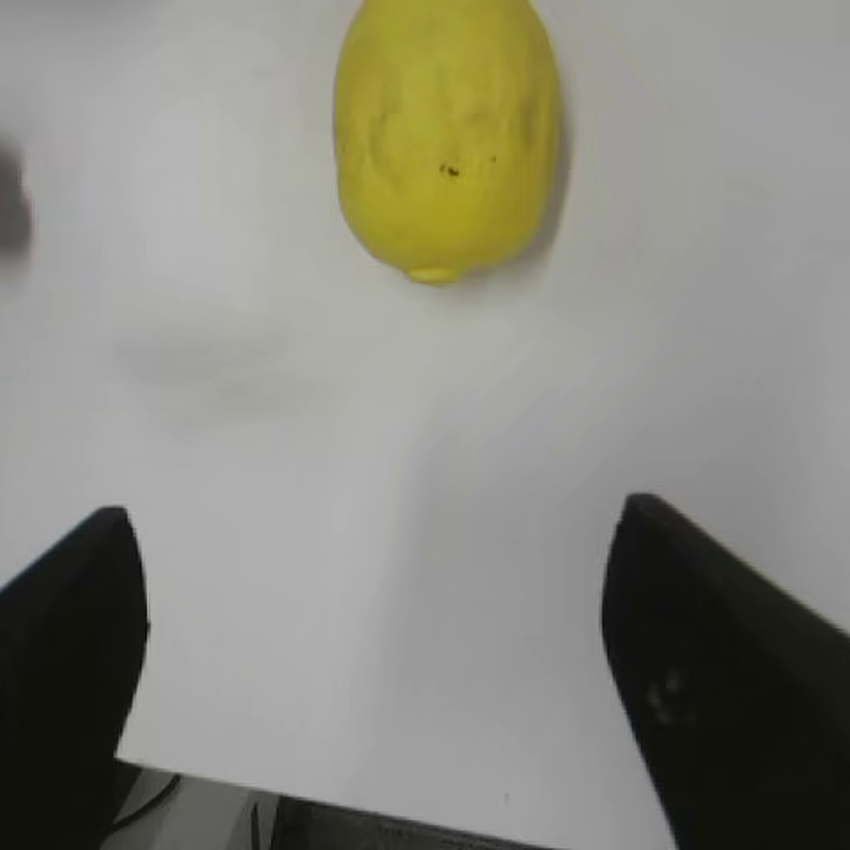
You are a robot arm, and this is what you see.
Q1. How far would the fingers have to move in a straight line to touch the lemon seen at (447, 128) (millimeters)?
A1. Approx. 139 mm.

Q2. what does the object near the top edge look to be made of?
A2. It looks like smooth plastic or rubber, though it could be real fruit peel.

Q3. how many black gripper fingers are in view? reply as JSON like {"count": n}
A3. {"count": 2}

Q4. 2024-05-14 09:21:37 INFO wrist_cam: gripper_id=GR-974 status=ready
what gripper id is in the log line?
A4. It's GR-974.

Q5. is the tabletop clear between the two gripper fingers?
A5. Yes, there's nothing but bare surface between the fingers.

